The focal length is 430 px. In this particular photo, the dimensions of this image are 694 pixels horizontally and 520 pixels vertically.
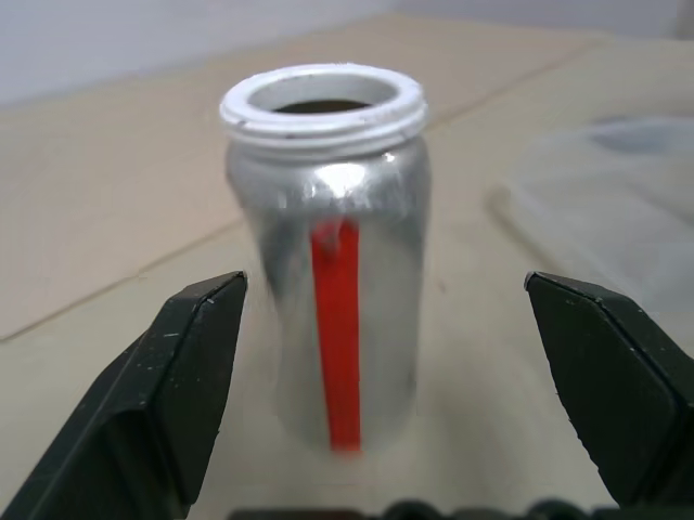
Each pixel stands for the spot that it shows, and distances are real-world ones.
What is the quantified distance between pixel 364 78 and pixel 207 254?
138mm

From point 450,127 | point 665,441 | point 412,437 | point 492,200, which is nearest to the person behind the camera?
point 665,441

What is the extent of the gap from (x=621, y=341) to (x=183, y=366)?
2.73 inches

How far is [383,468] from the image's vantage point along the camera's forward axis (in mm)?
120

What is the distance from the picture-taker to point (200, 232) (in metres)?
0.215

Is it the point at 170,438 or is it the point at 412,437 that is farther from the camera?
the point at 412,437

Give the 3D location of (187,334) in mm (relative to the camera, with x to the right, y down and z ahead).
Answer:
(-26, 12, 69)

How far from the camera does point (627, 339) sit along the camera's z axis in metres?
0.067

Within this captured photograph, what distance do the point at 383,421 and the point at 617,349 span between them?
0.251ft

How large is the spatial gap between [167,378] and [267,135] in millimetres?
41

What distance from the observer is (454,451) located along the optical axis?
0.122 m

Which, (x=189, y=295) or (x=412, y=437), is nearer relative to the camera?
(x=189, y=295)

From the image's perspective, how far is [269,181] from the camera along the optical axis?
0.078 meters

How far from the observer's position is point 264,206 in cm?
7.9

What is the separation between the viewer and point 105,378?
6.3 cm

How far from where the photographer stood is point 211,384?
0.242ft

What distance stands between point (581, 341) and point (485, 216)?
0.144 metres

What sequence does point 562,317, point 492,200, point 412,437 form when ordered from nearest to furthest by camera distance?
point 562,317, point 412,437, point 492,200

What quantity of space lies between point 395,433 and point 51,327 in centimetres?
14.5

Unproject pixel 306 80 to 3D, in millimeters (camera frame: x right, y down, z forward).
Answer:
(-9, -39, 92)

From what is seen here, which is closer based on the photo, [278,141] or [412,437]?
[278,141]

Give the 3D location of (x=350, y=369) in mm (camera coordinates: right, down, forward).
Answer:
(1, 27, 107)

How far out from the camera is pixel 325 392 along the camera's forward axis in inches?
4.40
